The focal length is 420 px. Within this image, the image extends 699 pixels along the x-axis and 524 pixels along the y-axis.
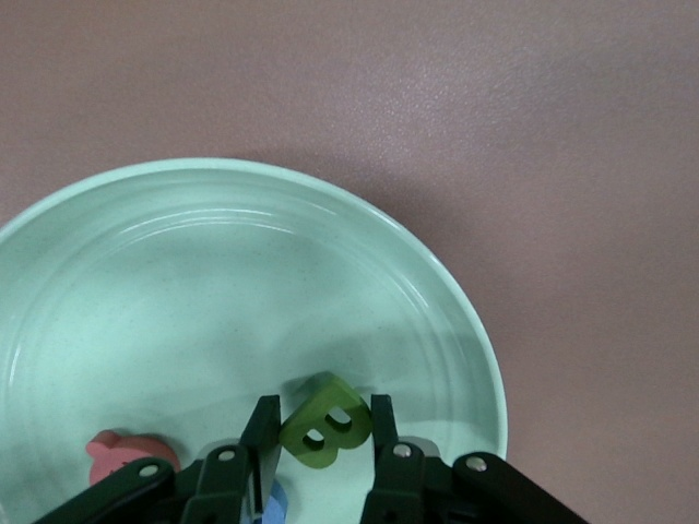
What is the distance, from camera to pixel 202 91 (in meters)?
0.146

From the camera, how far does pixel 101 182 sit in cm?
12.5

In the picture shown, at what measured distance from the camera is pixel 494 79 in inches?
5.80

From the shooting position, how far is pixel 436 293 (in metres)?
0.140

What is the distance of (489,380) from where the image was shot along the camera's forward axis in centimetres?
14.2

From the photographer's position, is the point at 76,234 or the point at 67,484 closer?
the point at 76,234

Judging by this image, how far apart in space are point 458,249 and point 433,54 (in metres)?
0.070

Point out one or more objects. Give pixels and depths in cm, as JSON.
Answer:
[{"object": "pale mint green glossy plate", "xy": [131, 317], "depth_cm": 15.6}]

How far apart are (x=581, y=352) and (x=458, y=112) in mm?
106

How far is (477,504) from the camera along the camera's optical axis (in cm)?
9.9

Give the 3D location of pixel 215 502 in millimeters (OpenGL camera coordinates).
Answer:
(-29, -51, -90)

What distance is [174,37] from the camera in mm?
142

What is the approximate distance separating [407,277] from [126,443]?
125mm

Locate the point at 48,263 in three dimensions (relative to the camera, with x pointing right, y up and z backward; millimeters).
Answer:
(-104, 0, -143)

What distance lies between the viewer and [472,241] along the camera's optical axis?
0.158 meters

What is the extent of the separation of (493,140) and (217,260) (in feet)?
0.355
